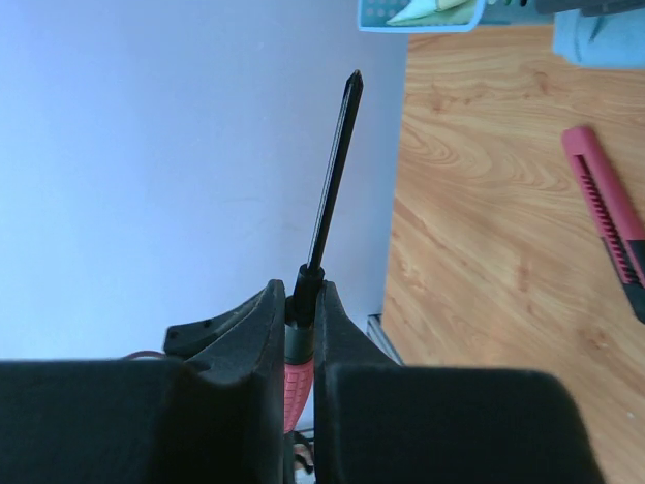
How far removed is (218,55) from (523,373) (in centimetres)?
65.1

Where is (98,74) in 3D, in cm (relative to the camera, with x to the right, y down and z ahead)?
(-31.7, -23.7, 56.2)

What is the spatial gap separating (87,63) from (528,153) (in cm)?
57.7

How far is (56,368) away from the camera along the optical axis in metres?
0.034

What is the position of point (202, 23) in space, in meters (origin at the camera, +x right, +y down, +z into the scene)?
(-0.173, -0.313, 0.569)

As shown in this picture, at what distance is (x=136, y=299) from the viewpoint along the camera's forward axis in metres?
0.713

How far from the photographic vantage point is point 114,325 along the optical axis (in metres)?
0.722

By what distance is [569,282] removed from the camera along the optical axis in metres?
0.344

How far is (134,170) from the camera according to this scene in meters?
0.626

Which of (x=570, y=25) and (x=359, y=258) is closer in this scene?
(x=570, y=25)

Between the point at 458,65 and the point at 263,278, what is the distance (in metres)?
0.485

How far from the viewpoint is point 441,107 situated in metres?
0.519

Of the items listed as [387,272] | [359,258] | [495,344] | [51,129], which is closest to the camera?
[495,344]

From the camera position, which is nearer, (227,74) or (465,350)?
(465,350)

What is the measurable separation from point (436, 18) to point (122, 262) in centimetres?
59.3

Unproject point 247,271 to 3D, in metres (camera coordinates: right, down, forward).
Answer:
(-0.139, 0.054, 0.746)

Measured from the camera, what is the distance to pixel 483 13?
0.996ft

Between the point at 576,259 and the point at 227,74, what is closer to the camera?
the point at 576,259

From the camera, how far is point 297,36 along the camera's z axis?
60.7 cm

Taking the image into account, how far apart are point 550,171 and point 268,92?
43.3cm

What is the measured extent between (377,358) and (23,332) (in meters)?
0.813

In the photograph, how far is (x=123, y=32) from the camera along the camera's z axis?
1.805 ft

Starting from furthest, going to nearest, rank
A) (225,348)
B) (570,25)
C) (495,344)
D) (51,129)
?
1. (51,129)
2. (495,344)
3. (570,25)
4. (225,348)
